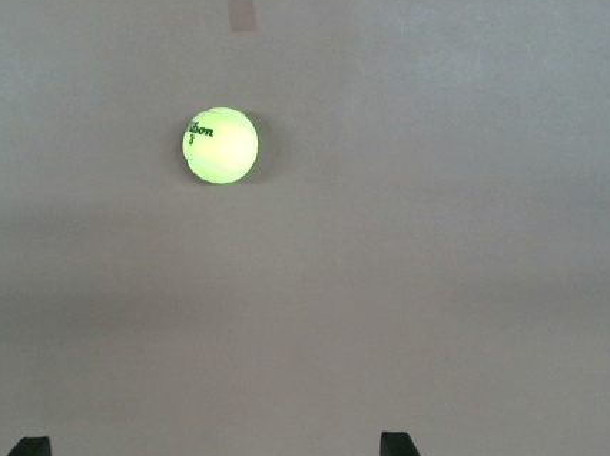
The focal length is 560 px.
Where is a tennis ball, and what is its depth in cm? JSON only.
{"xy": [219, 146], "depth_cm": 47.7}
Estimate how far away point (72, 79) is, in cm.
52.8
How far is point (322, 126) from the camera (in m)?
0.54
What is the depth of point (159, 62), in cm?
52.4
